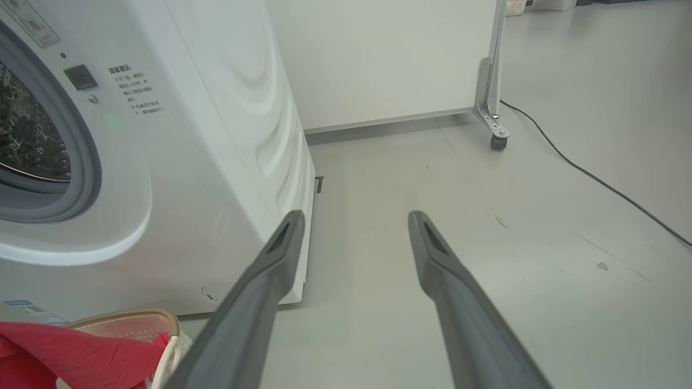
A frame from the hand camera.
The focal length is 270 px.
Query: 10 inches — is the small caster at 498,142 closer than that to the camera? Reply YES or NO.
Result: NO.
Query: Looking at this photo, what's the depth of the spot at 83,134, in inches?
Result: About 11.0 inches.
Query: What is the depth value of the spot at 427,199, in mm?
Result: The camera is 713 millimetres from the spot at 427,199.
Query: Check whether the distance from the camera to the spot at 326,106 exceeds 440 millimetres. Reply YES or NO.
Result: YES.
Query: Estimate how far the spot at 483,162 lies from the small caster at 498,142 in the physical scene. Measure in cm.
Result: It's about 7.9 centimetres.
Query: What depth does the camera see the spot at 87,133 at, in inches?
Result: Around 11.0 inches.
